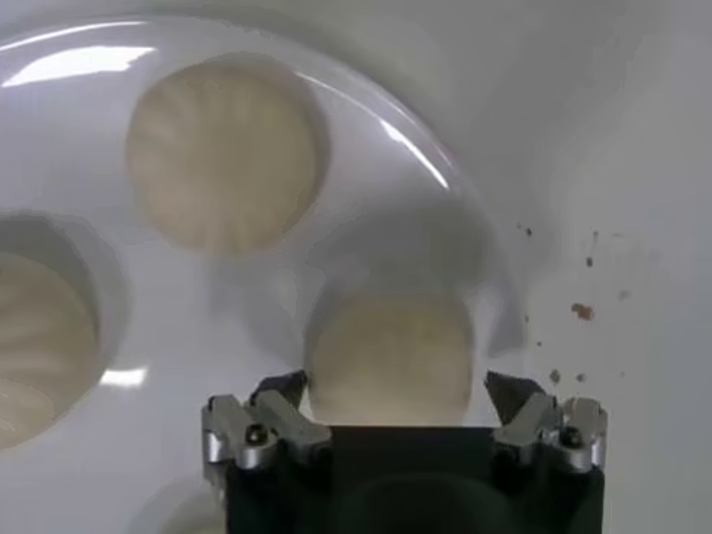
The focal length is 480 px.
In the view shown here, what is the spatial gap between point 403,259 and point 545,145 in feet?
0.36

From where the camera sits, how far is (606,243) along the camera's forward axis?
0.28 m

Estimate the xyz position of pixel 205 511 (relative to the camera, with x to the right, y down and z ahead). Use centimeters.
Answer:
(-7.3, 11.8, 23.1)

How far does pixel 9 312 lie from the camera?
0.625 ft

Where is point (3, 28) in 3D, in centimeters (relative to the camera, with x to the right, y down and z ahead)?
(-15.4, -10.4, 21.3)

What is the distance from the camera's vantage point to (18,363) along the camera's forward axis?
19.0 centimetres

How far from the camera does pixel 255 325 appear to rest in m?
0.23

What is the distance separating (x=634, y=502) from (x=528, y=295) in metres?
0.14

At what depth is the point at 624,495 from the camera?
0.27 metres

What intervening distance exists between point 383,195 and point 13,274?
0.532 ft

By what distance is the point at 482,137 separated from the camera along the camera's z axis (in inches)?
10.16

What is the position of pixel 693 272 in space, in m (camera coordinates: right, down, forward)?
(0.211, 0.003, 0.286)

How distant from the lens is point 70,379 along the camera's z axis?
0.655 feet

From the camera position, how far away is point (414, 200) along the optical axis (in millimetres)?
240

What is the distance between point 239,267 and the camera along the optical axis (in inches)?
8.84

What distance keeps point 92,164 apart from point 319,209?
10.1 cm

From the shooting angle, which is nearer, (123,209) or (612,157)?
(123,209)

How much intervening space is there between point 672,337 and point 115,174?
1.049 feet

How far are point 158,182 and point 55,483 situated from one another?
139 millimetres

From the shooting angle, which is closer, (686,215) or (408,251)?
(408,251)

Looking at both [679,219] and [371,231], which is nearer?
[371,231]
